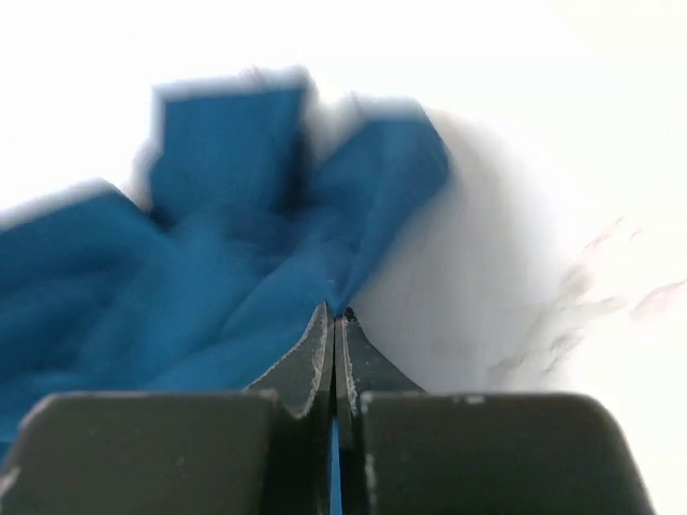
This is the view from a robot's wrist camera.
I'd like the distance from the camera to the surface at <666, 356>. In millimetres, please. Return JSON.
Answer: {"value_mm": 189}
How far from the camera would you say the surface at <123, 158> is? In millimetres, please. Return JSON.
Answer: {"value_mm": 365}
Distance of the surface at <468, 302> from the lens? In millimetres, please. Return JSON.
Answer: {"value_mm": 229}
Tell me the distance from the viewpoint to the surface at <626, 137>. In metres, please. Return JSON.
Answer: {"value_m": 0.20}
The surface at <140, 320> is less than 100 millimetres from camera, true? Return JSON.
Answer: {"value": false}
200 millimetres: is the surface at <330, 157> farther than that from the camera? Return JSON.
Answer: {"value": true}
